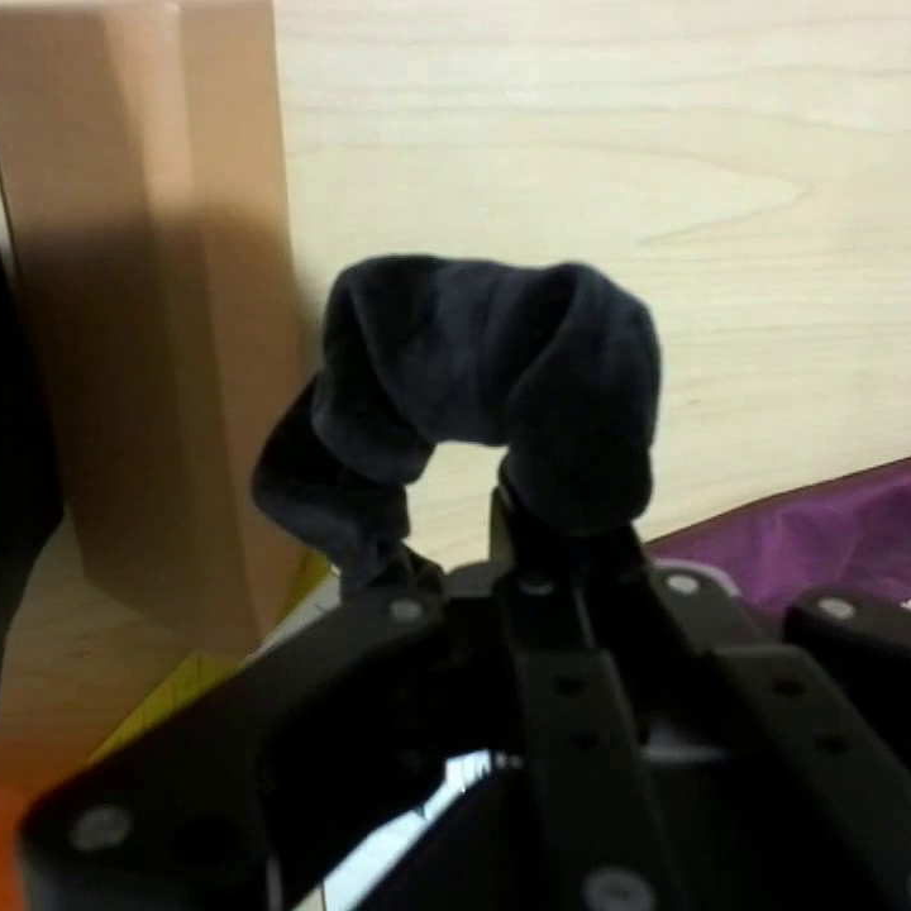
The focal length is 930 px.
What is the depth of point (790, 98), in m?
0.272
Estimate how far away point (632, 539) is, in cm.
14.2
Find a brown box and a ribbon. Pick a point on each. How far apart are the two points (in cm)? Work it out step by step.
Brown box: pixel (160, 316), depth ≈ 20.6 cm
Ribbon: pixel (463, 340), depth ≈ 13.4 cm
Difference in the image plane ≈ 6.4 cm
Depth difference = 20.6 − 13.4 = 7.2 cm
Straight-line distance = √(difference in the image plane² + depth difference²) = √(6.4² + 7.2²) = 9.6 cm
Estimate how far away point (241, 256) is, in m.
0.225
